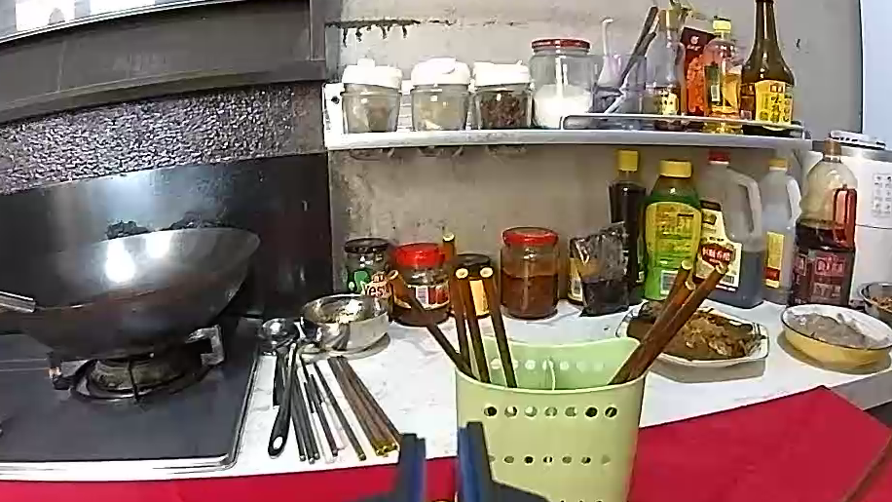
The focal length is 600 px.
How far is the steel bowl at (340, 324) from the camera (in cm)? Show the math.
True size ≈ 11.8 cm
Edges: (302, 323), (389, 323)
Apparent size = 389 - 302 = 87 px
Depth = focal length · true size / apparent size = 600 · 11.8 / 87 = 81.4 cm
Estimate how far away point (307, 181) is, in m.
0.881
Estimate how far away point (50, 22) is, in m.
0.681
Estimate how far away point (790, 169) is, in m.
0.939
